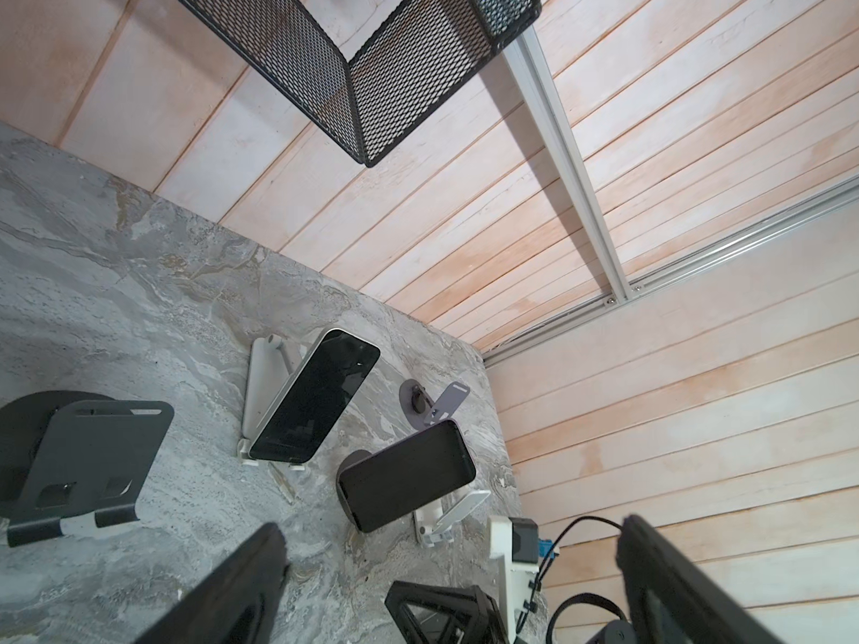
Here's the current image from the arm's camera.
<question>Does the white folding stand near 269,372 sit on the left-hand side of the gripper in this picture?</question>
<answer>Yes</answer>
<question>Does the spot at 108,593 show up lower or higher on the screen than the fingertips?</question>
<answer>Lower</answer>
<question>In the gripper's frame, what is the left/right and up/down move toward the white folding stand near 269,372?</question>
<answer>Left 19.7 centimeters, down 12.9 centimeters</answer>
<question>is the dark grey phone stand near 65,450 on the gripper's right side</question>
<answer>No</answer>
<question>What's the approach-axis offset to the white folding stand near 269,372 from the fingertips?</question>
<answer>28.4 centimeters</answer>
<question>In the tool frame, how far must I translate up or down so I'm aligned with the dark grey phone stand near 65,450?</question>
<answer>Down 6.1 centimeters</answer>
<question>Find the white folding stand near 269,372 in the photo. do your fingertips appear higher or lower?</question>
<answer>Lower</answer>
